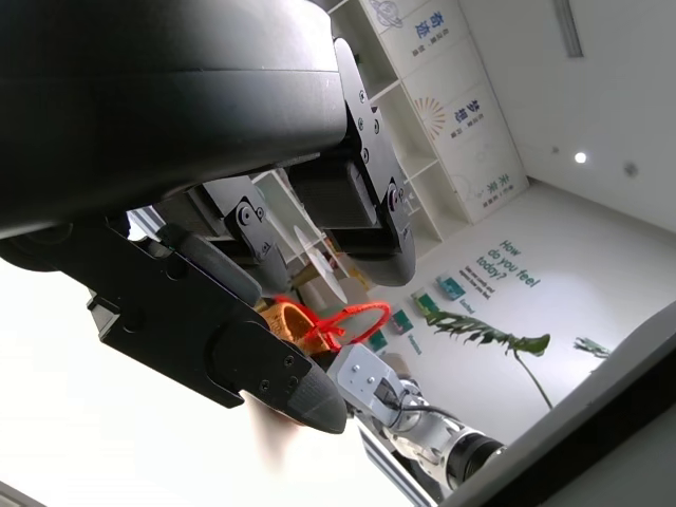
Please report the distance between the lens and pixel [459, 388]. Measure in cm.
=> Its depth is about 293.3 cm.
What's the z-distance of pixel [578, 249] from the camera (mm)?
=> About 3203 mm from the camera.
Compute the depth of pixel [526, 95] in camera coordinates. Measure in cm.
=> 331.3 cm from the camera.
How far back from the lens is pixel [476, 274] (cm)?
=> 365.2 cm or so.
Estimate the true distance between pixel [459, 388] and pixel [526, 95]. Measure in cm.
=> approx 232.9 cm
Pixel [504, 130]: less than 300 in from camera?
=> yep
